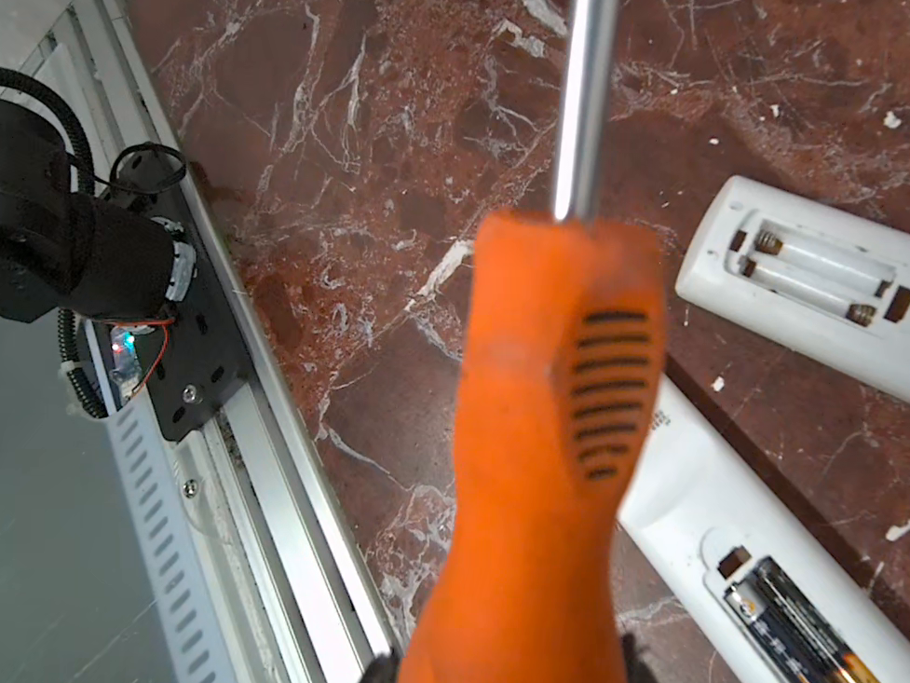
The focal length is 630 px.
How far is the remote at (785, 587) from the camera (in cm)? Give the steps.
Real span ≈ 4.9 cm
Edge pixels: (716, 650), (827, 550)
Span in the image = sqrt((827 - 716)^2 + (650 - 550)^2) = 149 px
Distance from the camera = focal length * real span / span in the image = 630 * 4.9 / 149 = 20.7 cm
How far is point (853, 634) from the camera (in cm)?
19.7
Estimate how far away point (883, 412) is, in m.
0.22
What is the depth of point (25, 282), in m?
0.30
